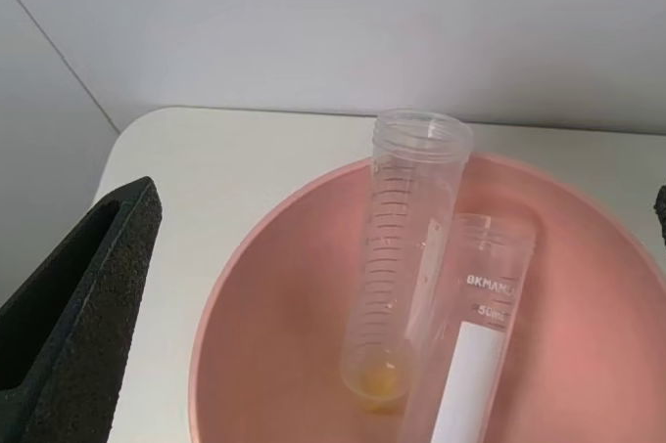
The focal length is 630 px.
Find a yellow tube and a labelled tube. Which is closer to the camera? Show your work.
Yellow tube: pixel (399, 260), depth ≈ 24.6 cm
Labelled tube: pixel (458, 387), depth ≈ 21.0 cm
Compare the depths: 21.0 < 24.6
Closer to the camera: labelled tube
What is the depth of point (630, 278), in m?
0.200
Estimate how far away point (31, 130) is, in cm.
35.4
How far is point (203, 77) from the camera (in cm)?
30.6
